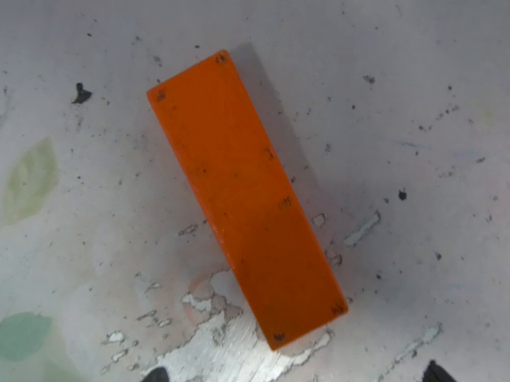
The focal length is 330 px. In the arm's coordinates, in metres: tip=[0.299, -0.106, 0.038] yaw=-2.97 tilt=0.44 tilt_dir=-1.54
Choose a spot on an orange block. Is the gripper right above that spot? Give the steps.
Orange block: at (204, 109)
Going straight down, the gripper lands at: (292, 345)
Gap right in the image ≈ -0.027 m
Gap up in the image ≈ 0.072 m
Image right, in the arm's axes = (cos(yaw), sin(yaw)) = (cos(-2.97), sin(-2.97)) = (-0.985, -0.171)
Image up, in the arm's axes = (-sin(yaw), cos(yaw)) = (0.171, -0.985)
Move = gap right × image right + gap up × image up = -0.027 × (-0.985, -0.171) + 0.072 × (0.171, -0.985) = (0.039, -0.066) m
New position = tip + move = (0.299, -0.106) + (0.039, -0.066) = (0.338, -0.172) m
Distance to move = √(0.039² + (-0.066)²) = 0.077 m
Lined up (within 0.02 m)? 0.077 ≥ 0.02, so no
